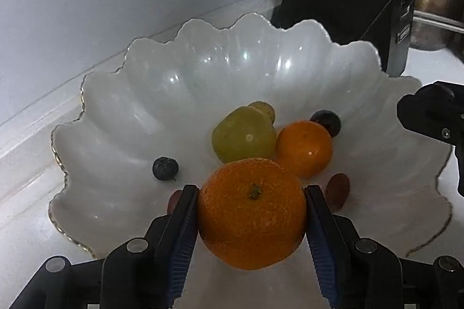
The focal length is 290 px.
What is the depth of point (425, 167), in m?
0.174
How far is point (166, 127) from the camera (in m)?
0.252
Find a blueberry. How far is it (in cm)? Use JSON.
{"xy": [328, 118], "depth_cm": 23.7}
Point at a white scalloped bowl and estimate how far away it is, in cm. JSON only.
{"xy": [162, 104], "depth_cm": 25.7}
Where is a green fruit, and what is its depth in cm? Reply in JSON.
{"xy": [245, 133], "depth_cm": 20.3}
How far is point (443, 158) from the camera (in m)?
0.162
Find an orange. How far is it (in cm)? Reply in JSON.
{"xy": [250, 202], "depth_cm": 9.6}
